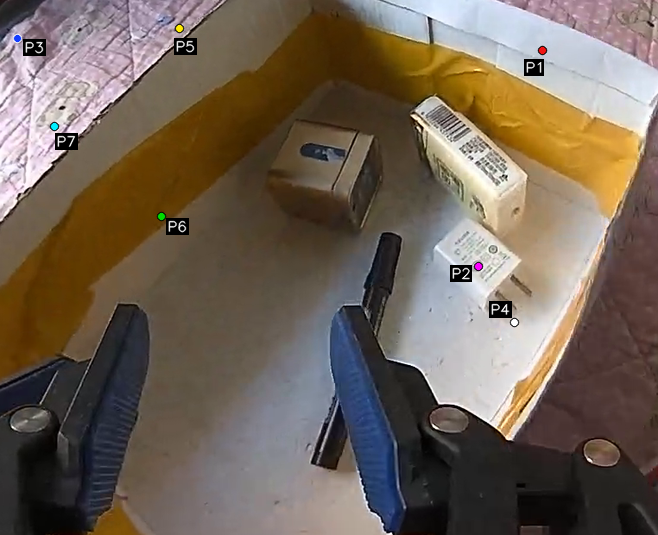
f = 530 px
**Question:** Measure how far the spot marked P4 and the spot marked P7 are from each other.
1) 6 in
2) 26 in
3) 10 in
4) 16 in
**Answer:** 4)

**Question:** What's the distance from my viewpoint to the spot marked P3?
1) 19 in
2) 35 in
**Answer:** 1)

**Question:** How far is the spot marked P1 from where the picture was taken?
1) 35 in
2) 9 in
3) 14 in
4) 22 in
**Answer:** 2)

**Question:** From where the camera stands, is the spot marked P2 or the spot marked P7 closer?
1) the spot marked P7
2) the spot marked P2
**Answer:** 2)

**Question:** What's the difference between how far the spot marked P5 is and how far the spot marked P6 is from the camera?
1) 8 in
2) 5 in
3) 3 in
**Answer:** 2)

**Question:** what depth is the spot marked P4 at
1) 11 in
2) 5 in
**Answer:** 1)

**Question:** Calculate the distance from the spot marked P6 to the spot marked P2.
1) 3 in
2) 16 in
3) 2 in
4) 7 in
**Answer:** 4)

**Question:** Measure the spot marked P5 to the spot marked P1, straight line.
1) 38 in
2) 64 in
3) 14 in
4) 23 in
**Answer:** 3)

